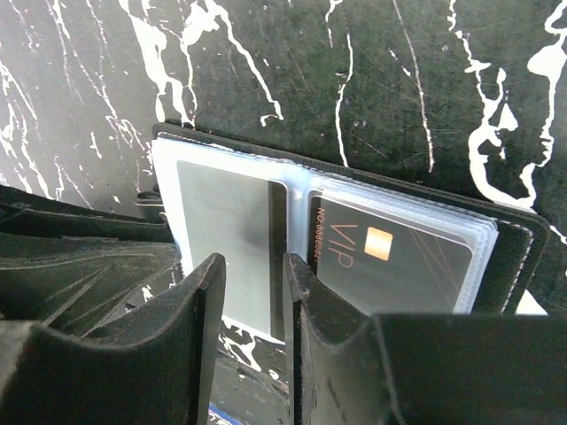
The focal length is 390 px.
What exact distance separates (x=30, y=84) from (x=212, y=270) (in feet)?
0.633

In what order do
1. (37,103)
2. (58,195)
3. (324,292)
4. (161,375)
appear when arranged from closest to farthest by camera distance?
1. (161,375)
2. (324,292)
3. (37,103)
4. (58,195)

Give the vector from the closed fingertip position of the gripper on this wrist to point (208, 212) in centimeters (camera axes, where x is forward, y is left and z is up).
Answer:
(2.1, 2.1, 1.9)

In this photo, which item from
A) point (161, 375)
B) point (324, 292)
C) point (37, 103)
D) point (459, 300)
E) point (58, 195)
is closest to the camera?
point (161, 375)

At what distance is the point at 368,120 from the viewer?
0.123 meters

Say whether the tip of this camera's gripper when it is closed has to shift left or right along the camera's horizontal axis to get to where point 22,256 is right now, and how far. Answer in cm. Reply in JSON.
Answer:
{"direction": "left", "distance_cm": 8.4}

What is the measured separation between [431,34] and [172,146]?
4.27 inches

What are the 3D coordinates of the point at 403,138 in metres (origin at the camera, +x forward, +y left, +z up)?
(0.119, -0.037, 0.023)

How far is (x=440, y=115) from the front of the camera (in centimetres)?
11.1

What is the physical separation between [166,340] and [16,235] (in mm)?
109

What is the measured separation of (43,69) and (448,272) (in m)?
0.233

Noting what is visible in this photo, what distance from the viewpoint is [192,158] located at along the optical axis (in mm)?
162

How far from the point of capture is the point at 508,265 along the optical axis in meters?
0.114

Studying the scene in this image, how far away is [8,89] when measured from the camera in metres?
0.250

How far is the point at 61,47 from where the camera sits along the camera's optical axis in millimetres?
196

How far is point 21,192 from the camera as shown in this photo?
0.166 metres

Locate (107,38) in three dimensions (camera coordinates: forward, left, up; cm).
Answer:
(17.3, 8.1, 8.0)

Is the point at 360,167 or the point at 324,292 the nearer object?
the point at 324,292

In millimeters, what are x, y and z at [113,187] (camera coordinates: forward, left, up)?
(229, 103, 15)

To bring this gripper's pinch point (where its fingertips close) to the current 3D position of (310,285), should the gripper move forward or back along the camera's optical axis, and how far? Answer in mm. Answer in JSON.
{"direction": "back", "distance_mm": 39}

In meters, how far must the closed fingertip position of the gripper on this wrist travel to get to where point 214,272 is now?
0.019

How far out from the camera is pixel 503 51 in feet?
0.315

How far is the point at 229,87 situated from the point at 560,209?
0.114m

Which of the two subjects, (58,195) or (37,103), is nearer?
(37,103)

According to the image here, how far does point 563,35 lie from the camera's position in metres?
0.089

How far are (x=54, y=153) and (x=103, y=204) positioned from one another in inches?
2.02
